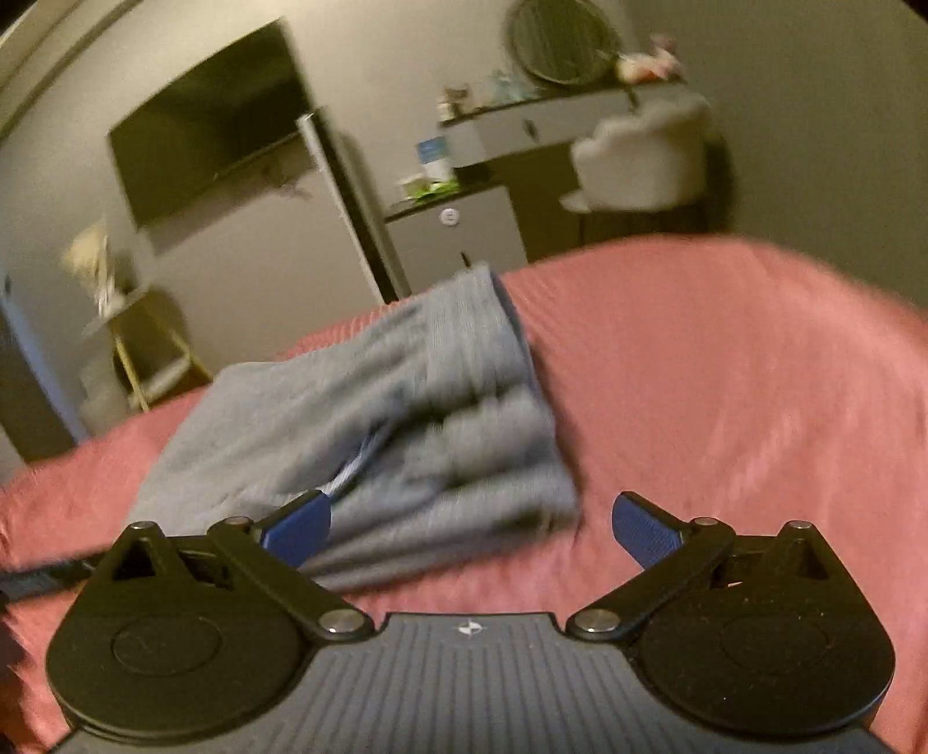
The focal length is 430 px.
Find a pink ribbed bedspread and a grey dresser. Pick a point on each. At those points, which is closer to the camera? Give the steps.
Pink ribbed bedspread: at (746, 385), depth ≈ 26.9 cm
Grey dresser: at (442, 236), depth ≈ 136.3 cm
Depths: 26.9 < 136.3
Closer to the camera: pink ribbed bedspread
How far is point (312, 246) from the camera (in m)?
1.72
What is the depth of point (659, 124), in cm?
93.5
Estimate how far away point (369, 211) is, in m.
1.50
